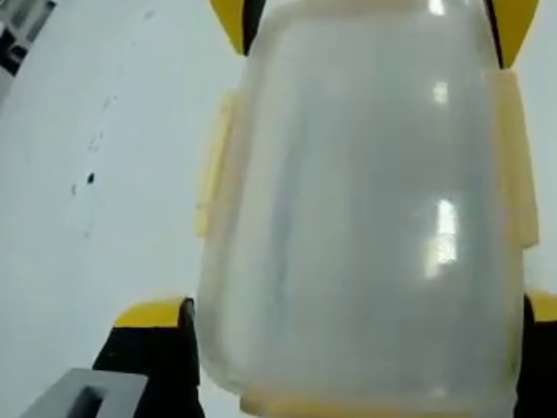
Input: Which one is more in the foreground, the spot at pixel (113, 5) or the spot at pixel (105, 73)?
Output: spot at pixel (105, 73)
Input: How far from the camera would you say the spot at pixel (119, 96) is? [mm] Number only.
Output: 309
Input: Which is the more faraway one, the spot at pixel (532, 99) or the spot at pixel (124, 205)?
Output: spot at pixel (124, 205)
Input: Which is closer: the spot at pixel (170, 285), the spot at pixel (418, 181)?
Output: spot at pixel (418, 181)
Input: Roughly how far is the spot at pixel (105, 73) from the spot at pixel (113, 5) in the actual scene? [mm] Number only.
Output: 182
